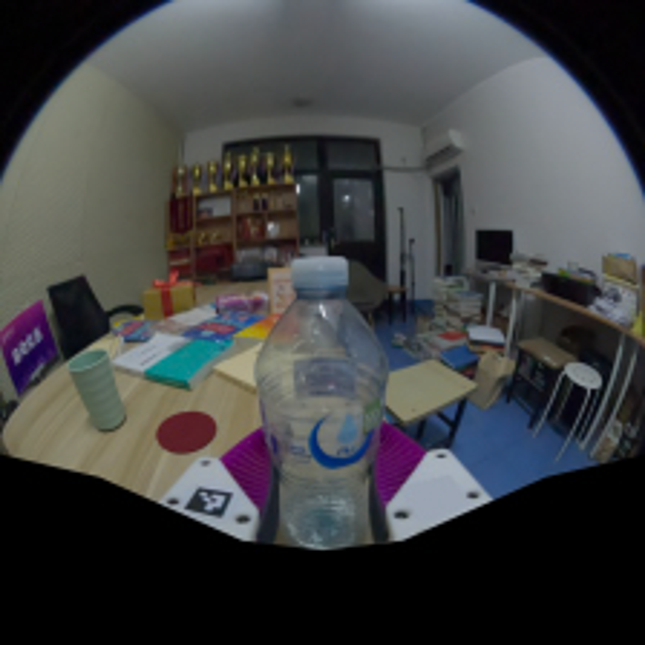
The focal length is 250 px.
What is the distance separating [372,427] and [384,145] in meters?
4.167

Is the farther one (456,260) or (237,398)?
(456,260)

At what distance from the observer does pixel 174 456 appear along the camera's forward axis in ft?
0.744

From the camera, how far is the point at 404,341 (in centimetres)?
238.3

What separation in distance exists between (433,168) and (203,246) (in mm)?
3597

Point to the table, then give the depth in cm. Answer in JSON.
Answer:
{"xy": [136, 465], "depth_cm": 19.4}

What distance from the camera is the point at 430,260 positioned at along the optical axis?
12.296 ft

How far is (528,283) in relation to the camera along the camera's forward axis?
4.254 ft

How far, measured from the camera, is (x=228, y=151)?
9.399ft

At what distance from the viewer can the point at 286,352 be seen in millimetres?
87

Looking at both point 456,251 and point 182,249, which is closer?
point 182,249

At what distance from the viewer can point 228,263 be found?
318.4 cm

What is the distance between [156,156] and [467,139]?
12.847ft

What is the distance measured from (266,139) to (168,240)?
2.023 metres

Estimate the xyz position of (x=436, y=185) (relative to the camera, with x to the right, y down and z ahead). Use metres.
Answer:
(1.781, -2.151, 3.282)

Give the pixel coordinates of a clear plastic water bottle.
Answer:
(321, 390)

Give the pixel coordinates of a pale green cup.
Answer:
[102,387]

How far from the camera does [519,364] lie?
128.9 cm

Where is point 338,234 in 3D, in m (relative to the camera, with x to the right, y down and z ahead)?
(0.205, -1.247, 3.485)

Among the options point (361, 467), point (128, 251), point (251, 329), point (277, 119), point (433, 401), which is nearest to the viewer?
point (361, 467)

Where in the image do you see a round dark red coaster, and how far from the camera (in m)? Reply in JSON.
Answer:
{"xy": [188, 433], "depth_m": 0.271}
